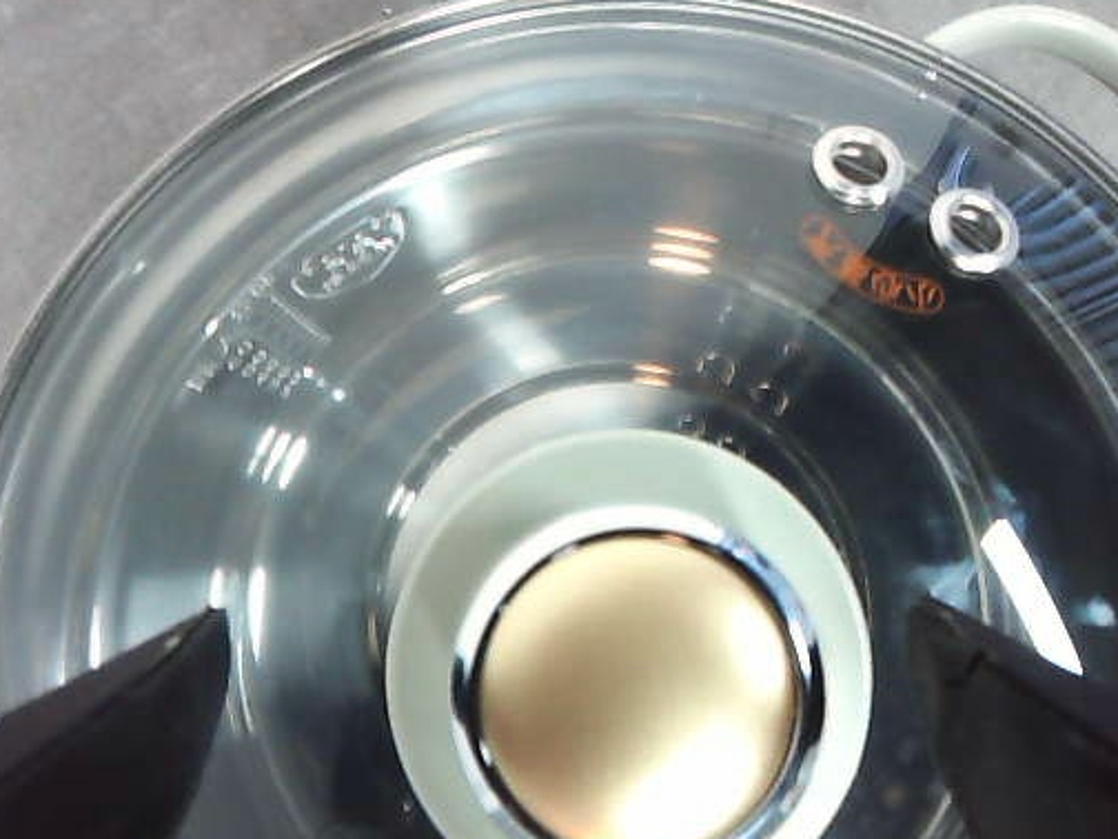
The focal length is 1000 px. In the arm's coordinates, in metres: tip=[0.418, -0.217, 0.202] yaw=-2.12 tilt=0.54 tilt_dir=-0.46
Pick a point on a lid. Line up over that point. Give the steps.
Lid: pixel (577, 456)
Where the gripper would land: (570, 635)
Error right in the image: about 0.001 m
Error up in the image: about 0.024 m
Image right, in the arm's axes = (cos(yaw), sin(yaw)) = (cos(-2.12), sin(-2.12)) = (-0.522, -0.853)
Image up, in the arm's axes = (-sin(yaw), cos(yaw)) = (0.853, -0.522)
Move = error right * image right + error up * image up = 0.001 * (-0.522, -0.853) + 0.024 * (0.853, -0.522) = (0.020, -0.013) m
New position = tip + move = (0.418, -0.217) + (0.020, -0.013) = (0.438, -0.230) m
Distance to move = sqrt(0.020^2 + (-0.013)^2) = 0.024 m
Lined up before the move (within 0.02 m)? 0.024 >= 0.02, so no
